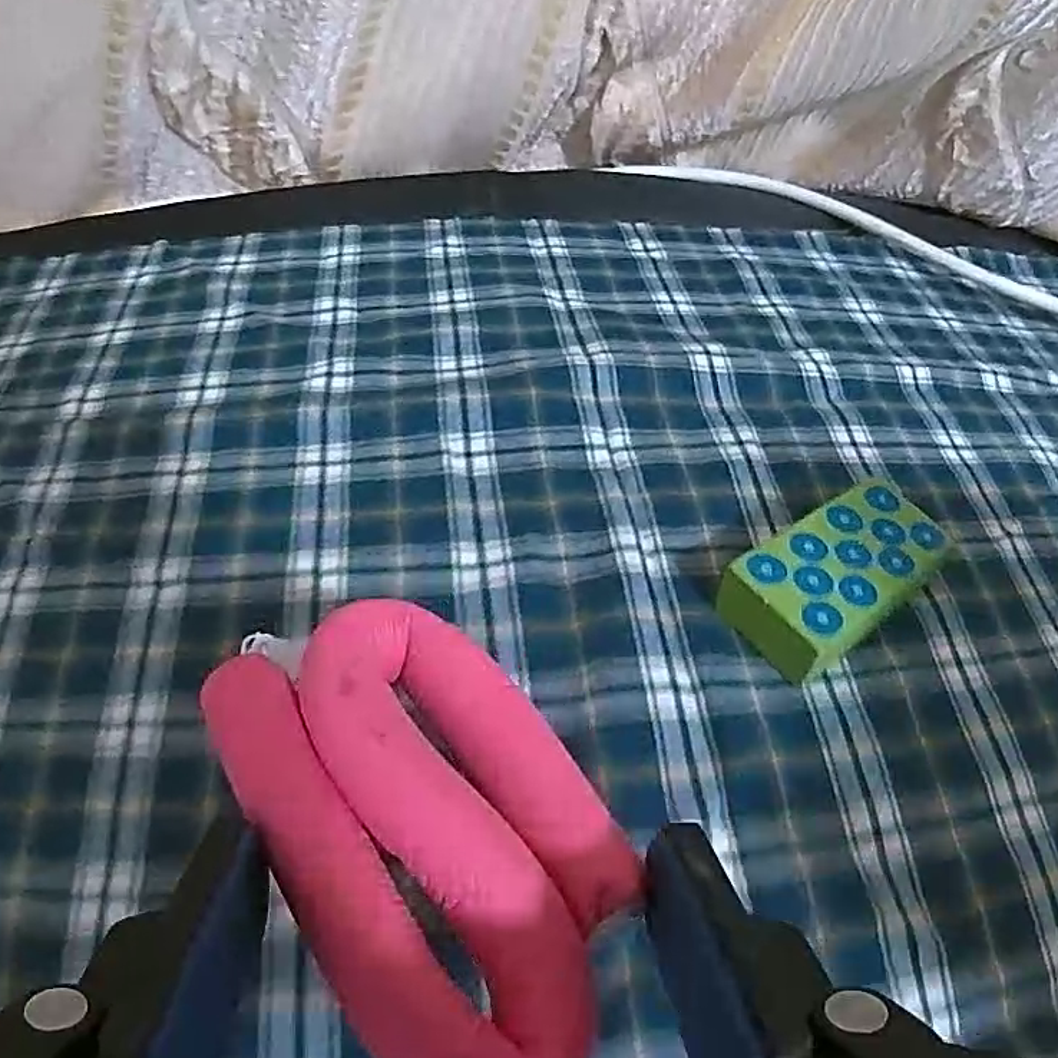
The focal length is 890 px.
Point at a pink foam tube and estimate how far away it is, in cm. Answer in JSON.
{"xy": [523, 862], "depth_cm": 11.1}
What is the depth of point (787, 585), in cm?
18.4
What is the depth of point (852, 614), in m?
0.179
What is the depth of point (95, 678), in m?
0.185
